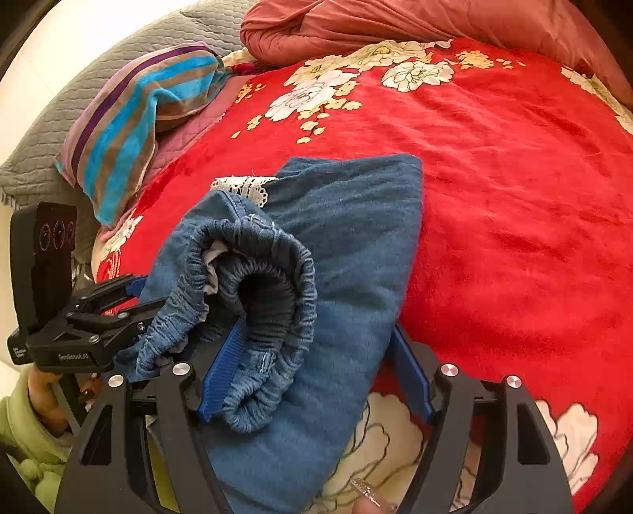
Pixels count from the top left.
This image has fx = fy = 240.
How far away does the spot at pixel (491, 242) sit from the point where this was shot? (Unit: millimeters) 104mm
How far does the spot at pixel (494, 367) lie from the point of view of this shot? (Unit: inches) 2.9in
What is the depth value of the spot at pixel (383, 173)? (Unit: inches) 5.1in
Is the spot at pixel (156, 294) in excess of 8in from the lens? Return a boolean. false
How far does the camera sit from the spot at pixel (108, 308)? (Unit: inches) 5.8in
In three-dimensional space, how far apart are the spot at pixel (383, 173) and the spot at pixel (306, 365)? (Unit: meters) 0.110m
